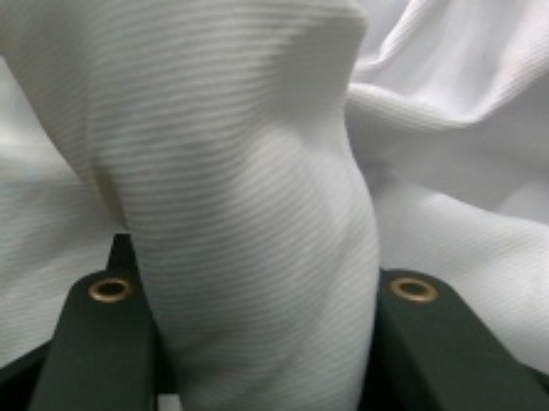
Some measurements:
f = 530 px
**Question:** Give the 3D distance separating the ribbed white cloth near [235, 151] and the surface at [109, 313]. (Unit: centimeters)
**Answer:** 2.9 cm

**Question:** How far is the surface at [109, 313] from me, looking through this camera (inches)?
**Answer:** 2.7 in

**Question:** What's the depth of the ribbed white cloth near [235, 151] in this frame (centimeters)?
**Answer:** 6.0 cm

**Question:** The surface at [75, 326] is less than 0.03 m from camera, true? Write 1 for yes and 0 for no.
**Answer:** 0

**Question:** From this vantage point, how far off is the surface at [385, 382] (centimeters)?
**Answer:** 7.5 cm

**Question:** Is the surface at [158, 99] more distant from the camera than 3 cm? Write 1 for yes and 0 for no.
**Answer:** 1

